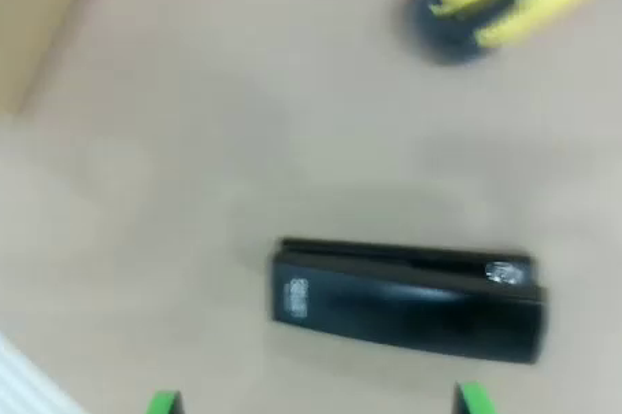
Would lifting the stapler straight up in the picture leave it on the left side of the image?
(1) yes
(2) no
=> (2) no
Which way should the stapler be pushed to move it toward the nearest side edge of the photo, left or right?
(1) left
(2) right
=> (2) right
